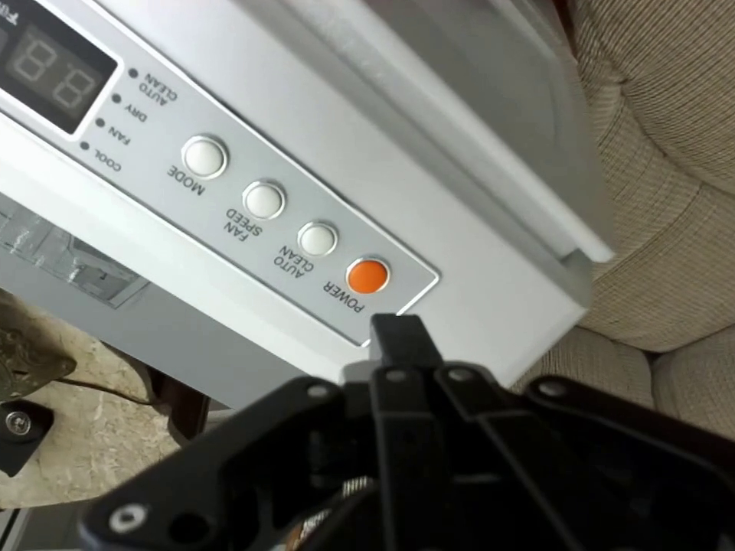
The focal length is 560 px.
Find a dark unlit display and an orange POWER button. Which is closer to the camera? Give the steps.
Dark unlit display: pixel (36, 64), depth ≈ 17.7 cm
Orange POWER button: pixel (367, 276), depth ≈ 22.6 cm
Depths: 17.7 < 22.6
Closer to the camera: dark unlit display
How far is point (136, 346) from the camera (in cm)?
33.1
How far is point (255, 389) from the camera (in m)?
0.348
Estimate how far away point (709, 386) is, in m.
0.717
